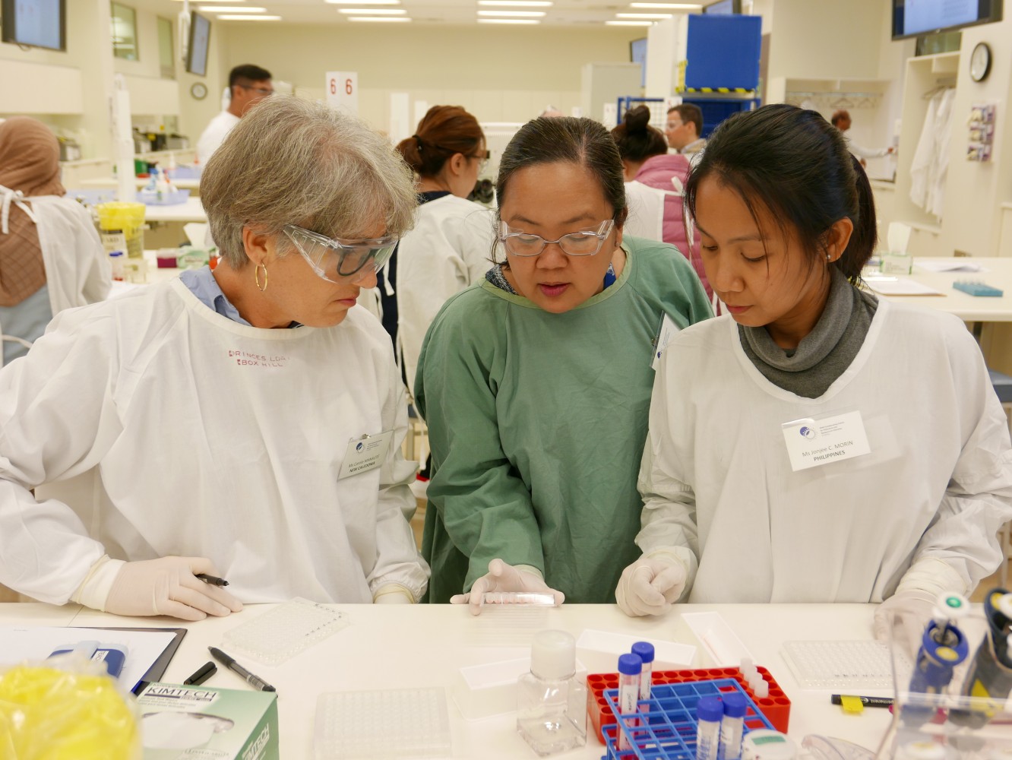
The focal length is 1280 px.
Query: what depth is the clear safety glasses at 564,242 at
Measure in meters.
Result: 1.74 m.
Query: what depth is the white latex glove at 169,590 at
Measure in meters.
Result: 1.55 m.
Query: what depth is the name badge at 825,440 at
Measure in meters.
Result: 1.60 m.
